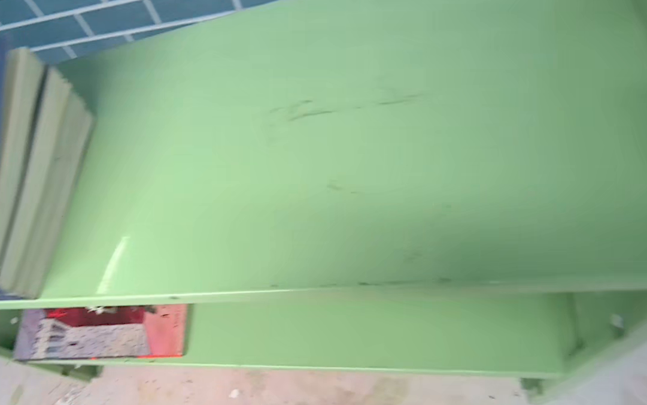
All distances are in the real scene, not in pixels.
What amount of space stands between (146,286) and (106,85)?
167 millimetres

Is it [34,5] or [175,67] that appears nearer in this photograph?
[175,67]

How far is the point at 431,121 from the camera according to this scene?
0.216 metres

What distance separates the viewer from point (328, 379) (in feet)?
1.388

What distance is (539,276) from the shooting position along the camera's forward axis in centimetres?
16.9

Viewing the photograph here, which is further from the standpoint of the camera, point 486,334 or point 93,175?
point 486,334

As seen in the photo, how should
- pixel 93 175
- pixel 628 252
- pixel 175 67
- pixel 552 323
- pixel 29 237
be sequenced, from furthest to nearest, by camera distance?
pixel 552 323
pixel 175 67
pixel 93 175
pixel 29 237
pixel 628 252

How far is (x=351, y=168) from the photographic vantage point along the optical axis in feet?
0.693

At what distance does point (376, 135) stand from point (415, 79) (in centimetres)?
3.7

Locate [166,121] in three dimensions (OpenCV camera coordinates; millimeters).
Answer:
(-101, -47, 257)

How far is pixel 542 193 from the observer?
0.187 m

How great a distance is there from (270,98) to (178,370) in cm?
35.3

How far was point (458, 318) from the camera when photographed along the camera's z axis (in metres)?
0.314

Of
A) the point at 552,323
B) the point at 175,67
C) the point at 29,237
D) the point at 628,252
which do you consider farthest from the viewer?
the point at 552,323

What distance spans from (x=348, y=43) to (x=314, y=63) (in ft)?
0.071

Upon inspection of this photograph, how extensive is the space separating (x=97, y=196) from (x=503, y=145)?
22.1cm

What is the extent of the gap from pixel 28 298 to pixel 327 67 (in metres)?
0.211

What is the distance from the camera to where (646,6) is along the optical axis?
0.226 metres

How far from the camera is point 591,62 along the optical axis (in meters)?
0.216

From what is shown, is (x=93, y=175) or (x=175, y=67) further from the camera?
(x=175, y=67)

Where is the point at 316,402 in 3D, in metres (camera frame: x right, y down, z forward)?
(-0.008, 0.201, 0.412)

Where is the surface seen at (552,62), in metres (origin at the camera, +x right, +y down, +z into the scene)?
(0.103, -0.058, 0.220)

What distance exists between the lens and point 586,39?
0.733 ft
